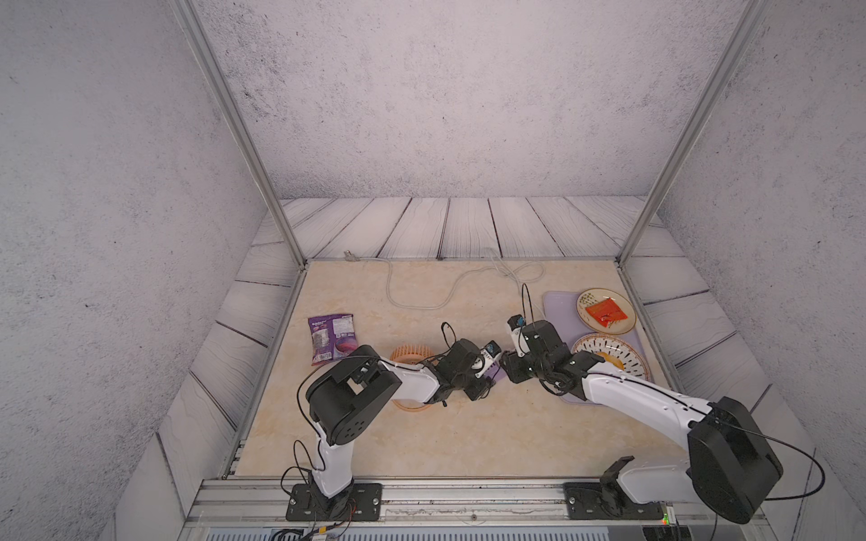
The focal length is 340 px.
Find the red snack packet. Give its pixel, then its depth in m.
(606, 311), 1.052 m
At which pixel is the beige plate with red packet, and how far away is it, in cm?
(605, 309), 106.4 cm
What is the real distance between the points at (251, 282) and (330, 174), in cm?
38.7
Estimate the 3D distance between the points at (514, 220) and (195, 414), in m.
1.01
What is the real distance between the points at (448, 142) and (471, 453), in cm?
81.2
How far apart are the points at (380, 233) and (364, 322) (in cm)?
32.2
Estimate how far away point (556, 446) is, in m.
0.83
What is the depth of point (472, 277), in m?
1.19
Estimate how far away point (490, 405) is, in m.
0.89
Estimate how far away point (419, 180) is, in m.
1.03
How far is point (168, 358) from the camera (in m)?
0.67
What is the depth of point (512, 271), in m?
1.19
